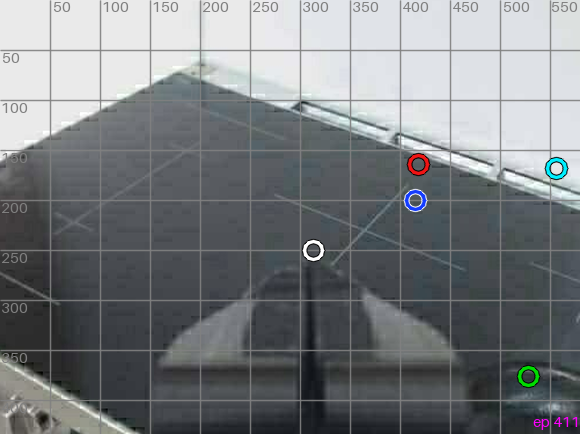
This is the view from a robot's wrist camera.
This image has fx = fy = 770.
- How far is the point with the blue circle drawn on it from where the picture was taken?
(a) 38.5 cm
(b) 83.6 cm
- b
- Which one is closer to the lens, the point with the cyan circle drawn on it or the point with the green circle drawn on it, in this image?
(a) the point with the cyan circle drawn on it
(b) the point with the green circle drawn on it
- b
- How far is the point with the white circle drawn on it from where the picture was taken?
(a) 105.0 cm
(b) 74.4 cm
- b
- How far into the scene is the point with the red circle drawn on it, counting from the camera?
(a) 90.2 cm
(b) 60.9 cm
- a
